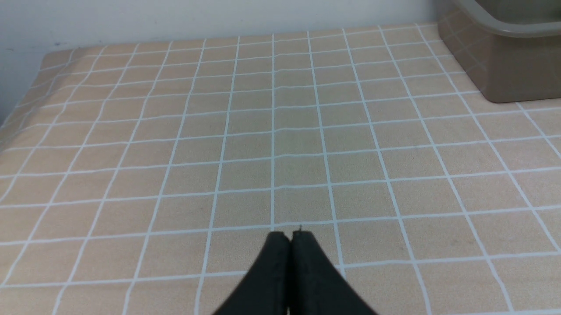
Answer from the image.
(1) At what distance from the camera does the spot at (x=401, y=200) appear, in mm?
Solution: about 303 millimetres
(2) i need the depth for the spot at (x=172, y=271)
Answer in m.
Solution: about 0.271 metres
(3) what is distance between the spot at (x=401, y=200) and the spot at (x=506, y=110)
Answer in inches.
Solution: about 6.3 inches
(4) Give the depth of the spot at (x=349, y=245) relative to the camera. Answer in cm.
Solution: about 27.6 centimetres
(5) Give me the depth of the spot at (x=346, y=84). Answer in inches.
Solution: about 16.9 inches
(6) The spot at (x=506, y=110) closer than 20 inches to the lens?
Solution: yes
